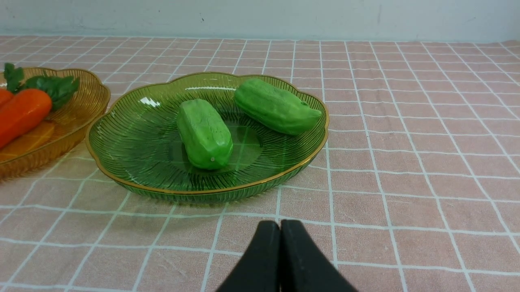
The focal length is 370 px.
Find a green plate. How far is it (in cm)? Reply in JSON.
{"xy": [134, 144], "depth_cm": 40.8}
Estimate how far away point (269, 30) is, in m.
0.72
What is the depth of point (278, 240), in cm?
9.9
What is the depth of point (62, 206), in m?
0.34
